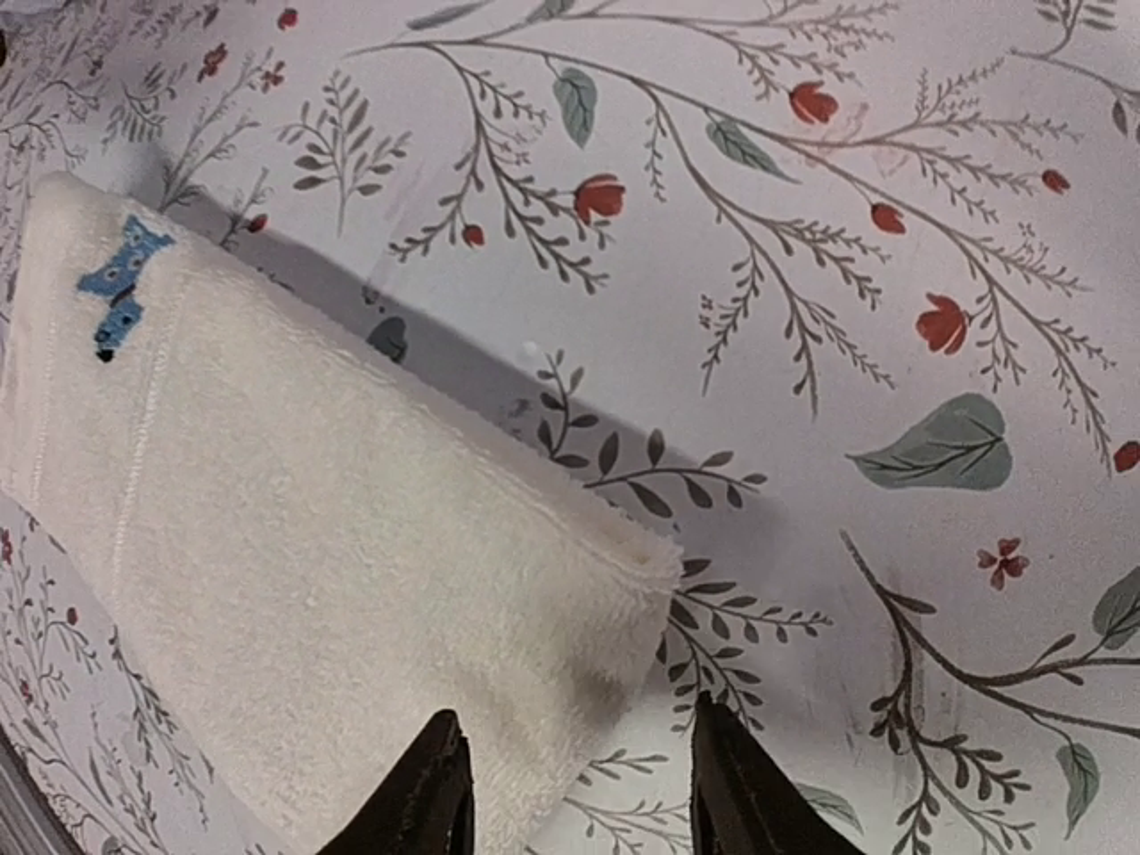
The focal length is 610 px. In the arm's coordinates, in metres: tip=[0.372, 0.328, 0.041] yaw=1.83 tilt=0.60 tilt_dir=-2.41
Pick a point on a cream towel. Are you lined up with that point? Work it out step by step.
Cream towel: at (326, 560)
Spot straight below the gripper: (606, 699)
Offset right in the picture ≈ -0.065 m
Offset up in the picture ≈ 0.025 m
Picture right, in the arm's axes = (cos(yaw), sin(yaw)) = (cos(1.83), sin(1.83)) = (-0.256, 0.967)
Picture up, in the arm's axes = (-sin(yaw), cos(yaw)) = (-0.967, -0.256)
Move = offset right * picture right + offset up * picture up = -0.065 * (-0.256, 0.967) + 0.025 * (-0.967, -0.256) = (-0.008, -0.069) m
New position = tip + move = (0.372, 0.328) + (-0.008, -0.069) = (0.364, 0.259) m
Distance to move = sqrt((-0.008)^2 + (-0.069)^2) = 0.069 m
Lined up (within 0.02 m)? 0.069 >= 0.02, so no
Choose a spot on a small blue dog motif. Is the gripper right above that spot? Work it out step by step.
Small blue dog motif: at (113, 284)
Spot straight below the gripper: (606, 699)
Offset right in the picture ≈ -0.147 m
Offset up in the picture ≈ 0.102 m
Picture right, in the arm's axes = (cos(yaw), sin(yaw)) = (cos(1.83), sin(1.83)) = (-0.256, 0.967)
Picture up, in the arm's axes = (-sin(yaw), cos(yaw)) = (-0.967, -0.256)
Move = offset right * picture right + offset up * picture up = -0.147 * (-0.256, 0.967) + 0.102 * (-0.967, -0.256) = (-0.061, -0.168) m
New position = tip + move = (0.372, 0.328) + (-0.061, -0.168) = (0.311, 0.160) m
Distance to move = sqrt((-0.061)^2 + (-0.168)^2) = 0.179 m
Lined up (within 0.02 m)? 0.179 >= 0.02, so no
